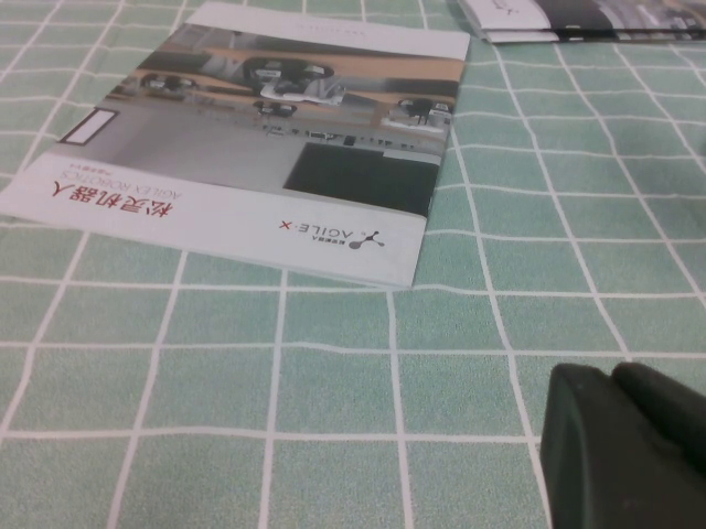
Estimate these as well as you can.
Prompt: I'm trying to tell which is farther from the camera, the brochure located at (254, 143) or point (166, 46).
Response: point (166, 46)

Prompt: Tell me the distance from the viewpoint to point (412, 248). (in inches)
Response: ~13.0in

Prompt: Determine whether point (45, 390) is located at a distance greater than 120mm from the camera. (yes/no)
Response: yes

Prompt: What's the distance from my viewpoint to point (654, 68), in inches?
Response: ~19.6in

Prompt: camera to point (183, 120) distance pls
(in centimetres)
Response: ~40.9cm

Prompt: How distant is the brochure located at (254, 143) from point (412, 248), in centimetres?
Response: ~12.5cm

